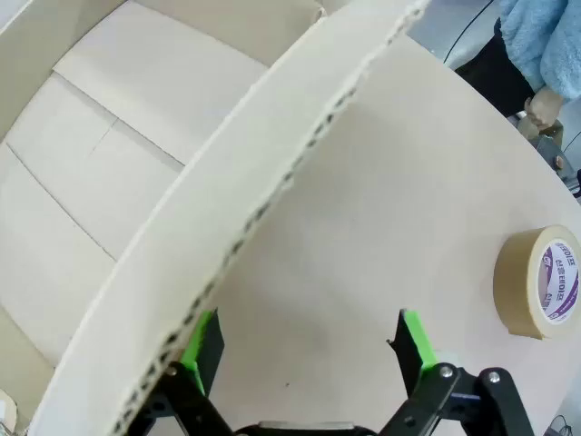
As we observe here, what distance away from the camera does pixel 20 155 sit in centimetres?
24.3

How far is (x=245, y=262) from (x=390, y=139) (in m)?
0.17

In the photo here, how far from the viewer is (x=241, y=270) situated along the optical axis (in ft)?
0.82

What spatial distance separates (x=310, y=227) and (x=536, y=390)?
0.32 m

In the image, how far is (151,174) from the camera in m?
0.26

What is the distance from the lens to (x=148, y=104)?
10.40 inches

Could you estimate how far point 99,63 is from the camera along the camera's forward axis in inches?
10.46

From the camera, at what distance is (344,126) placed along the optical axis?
28.1 centimetres

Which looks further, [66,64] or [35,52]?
[66,64]

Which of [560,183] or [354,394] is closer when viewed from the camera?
[354,394]

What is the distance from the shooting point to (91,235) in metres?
0.24

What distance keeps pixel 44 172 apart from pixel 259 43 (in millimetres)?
236

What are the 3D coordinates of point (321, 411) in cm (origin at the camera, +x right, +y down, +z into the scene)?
(2.5, 15.4, 23.8)

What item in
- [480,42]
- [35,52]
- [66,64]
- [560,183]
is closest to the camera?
[35,52]

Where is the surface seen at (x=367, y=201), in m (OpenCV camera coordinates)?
(0.065, -0.022, 0.271)

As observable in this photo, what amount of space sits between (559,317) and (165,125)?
0.42 metres

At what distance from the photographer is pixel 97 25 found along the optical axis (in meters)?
0.27

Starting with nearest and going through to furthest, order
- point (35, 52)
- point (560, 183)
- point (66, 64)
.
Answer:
point (35, 52) → point (66, 64) → point (560, 183)

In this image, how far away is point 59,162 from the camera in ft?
0.81

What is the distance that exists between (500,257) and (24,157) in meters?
0.49

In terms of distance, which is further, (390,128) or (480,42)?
(480,42)

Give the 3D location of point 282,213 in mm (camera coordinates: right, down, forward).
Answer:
(-7, -11, 262)

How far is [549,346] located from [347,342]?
0.26 metres
